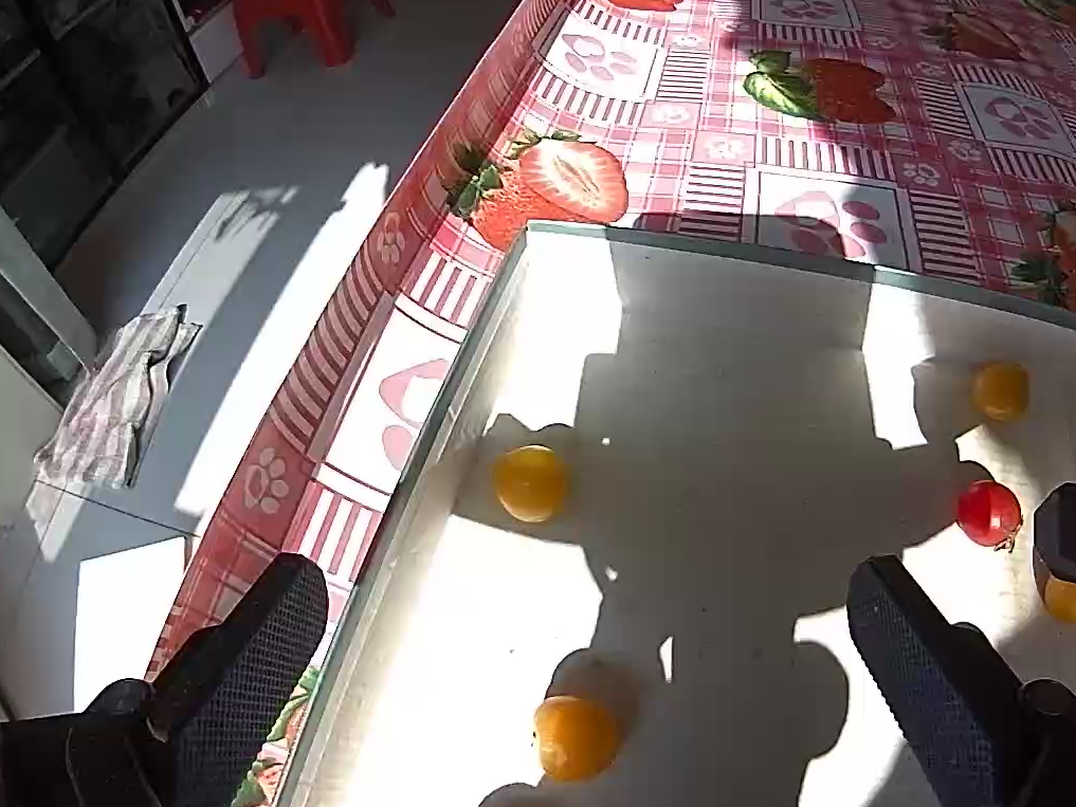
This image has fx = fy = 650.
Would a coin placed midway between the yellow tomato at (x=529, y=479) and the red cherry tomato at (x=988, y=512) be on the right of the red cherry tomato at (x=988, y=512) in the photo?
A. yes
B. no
B

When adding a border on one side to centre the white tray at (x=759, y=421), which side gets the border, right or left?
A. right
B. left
A

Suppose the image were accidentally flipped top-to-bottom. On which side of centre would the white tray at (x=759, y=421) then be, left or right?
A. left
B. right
B

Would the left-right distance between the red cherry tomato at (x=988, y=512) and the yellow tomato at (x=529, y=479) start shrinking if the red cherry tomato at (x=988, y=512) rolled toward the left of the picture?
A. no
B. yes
B

